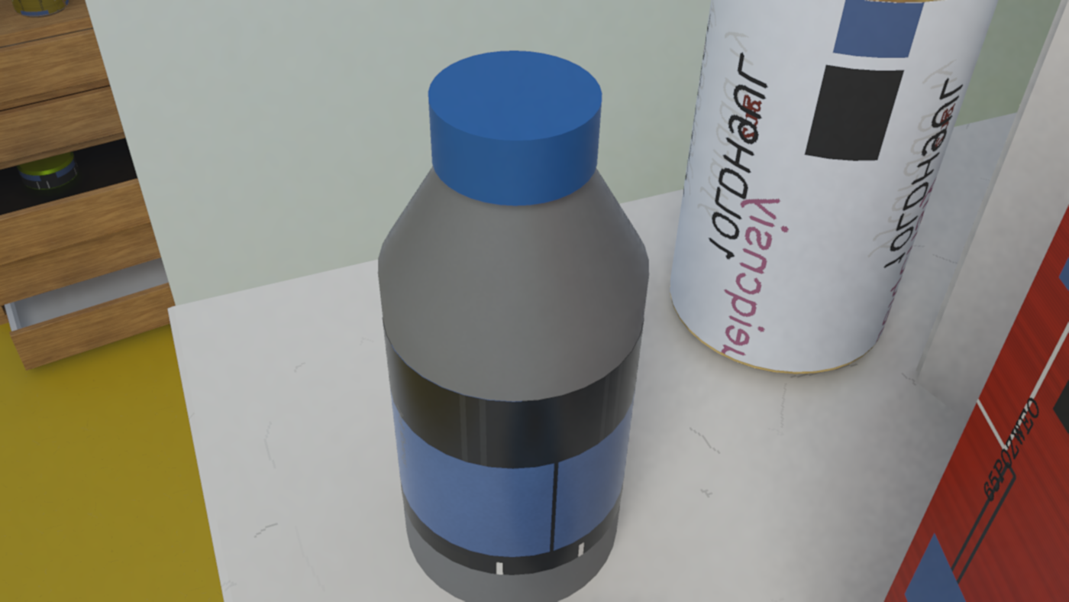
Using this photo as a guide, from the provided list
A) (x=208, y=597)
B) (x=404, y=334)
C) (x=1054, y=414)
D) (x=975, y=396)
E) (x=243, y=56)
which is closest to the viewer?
(x=1054, y=414)

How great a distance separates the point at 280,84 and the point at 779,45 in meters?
0.365

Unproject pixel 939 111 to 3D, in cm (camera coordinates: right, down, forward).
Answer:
(9.5, -4.5, 23.7)

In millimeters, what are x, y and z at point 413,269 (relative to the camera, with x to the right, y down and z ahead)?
(-22, -6, 183)

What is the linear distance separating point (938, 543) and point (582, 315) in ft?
0.226

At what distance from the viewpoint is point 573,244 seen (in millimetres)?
177

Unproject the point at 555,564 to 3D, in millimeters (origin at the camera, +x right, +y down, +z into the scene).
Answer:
(5, 59, 225)

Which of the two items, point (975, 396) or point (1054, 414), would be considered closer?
point (1054, 414)

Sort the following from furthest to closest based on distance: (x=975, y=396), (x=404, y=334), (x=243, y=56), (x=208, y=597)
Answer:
(x=208, y=597), (x=243, y=56), (x=975, y=396), (x=404, y=334)

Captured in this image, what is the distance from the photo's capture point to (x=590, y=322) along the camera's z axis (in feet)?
0.592

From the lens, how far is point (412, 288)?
18.3cm

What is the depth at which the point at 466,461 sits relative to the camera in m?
0.200

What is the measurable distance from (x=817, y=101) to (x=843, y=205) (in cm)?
3.0

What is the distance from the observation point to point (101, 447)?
1.471 m

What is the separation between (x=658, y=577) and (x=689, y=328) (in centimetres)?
8.4

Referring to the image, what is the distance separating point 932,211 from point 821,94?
0.480 ft

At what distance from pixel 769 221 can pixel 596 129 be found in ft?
0.323

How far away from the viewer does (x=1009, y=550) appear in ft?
0.409

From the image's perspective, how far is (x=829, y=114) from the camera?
9.12 inches

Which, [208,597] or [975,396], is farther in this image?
[208,597]

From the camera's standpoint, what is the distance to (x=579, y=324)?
17.9 cm

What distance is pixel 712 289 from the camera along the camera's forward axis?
0.282 m
